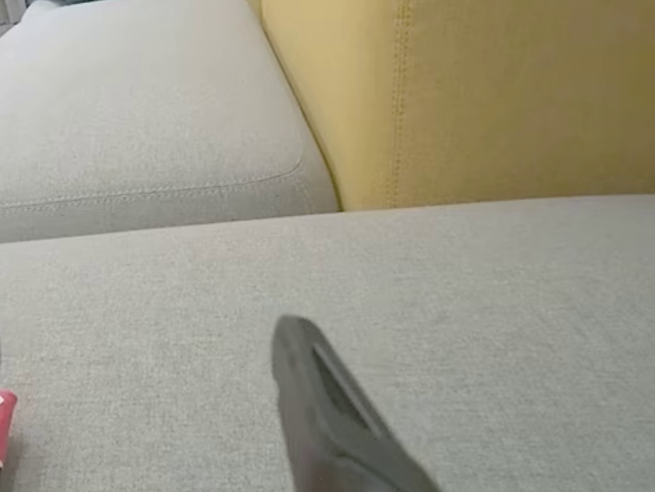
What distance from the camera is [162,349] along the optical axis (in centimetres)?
35.0

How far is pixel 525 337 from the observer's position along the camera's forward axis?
1.233ft

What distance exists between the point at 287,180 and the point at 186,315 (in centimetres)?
34.3

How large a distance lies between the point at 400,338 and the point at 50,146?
1.622 feet

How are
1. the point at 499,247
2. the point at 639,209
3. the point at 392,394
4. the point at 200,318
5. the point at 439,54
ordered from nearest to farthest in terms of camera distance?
the point at 392,394 → the point at 200,318 → the point at 499,247 → the point at 639,209 → the point at 439,54

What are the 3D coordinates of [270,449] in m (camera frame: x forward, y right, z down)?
(0.295, -0.024, 0.088)

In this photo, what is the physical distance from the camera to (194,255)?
45.0 centimetres

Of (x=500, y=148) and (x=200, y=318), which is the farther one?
(x=500, y=148)

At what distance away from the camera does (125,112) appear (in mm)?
771

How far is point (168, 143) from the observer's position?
2.325 feet

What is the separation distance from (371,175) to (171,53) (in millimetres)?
487

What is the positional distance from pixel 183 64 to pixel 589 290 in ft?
2.275

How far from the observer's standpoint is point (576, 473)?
299mm

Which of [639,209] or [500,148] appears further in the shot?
[500,148]

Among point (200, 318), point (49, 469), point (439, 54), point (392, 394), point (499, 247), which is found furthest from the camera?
point (439, 54)

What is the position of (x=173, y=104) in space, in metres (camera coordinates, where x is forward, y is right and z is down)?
(0.803, -0.179, -0.169)

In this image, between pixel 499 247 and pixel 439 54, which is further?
pixel 439 54

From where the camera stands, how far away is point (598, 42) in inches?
23.59

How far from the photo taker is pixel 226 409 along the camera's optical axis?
1.026 ft

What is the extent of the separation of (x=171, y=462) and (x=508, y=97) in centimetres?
43.7

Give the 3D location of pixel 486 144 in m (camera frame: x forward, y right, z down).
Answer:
(0.628, 0.125, -0.082)

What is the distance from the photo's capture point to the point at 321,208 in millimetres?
722

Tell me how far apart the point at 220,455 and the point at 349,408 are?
212mm
